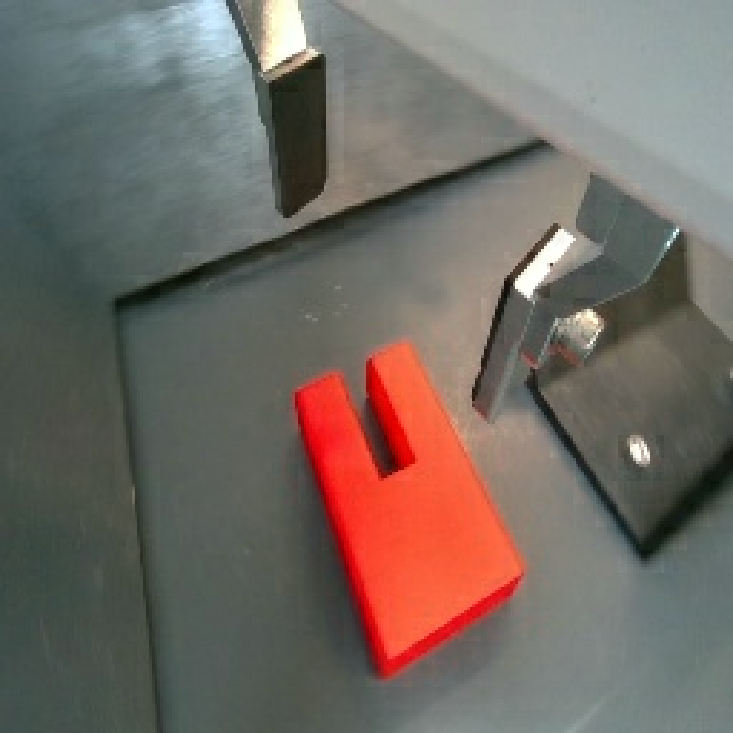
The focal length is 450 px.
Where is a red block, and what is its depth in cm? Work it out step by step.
Pixel: (425, 551)
Edge pixels: (336, 535), (470, 468)
Span in pixels = √((470 − 336)² + (535 − 468)²) = 150 px
Physical span ≈ 6.2 cm
Distance from the camera = focal length × physical span / span in pixels = 450 × 6.2 / 150 = 18.6 cm
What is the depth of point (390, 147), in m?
0.316
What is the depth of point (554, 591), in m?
0.196
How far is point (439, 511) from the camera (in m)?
0.188
